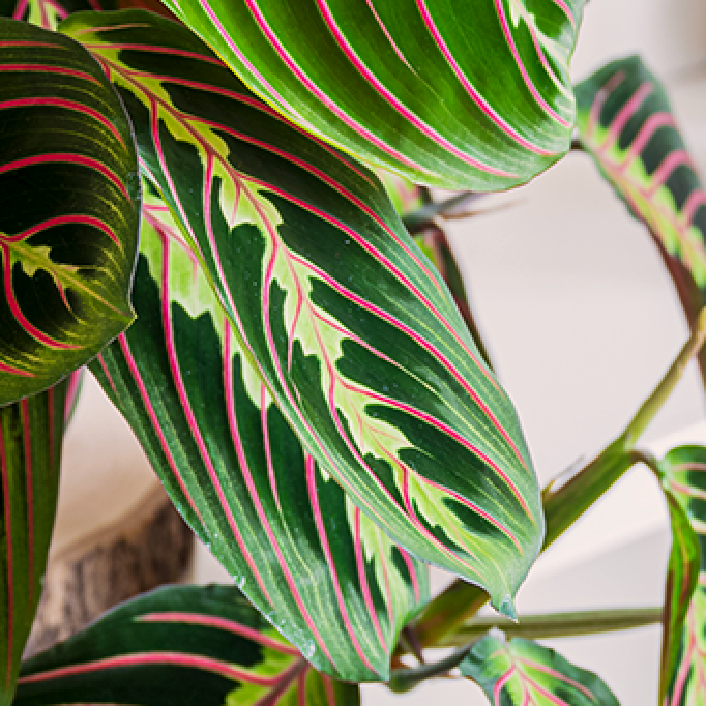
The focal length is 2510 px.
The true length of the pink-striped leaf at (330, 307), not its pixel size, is 13.9 cm.
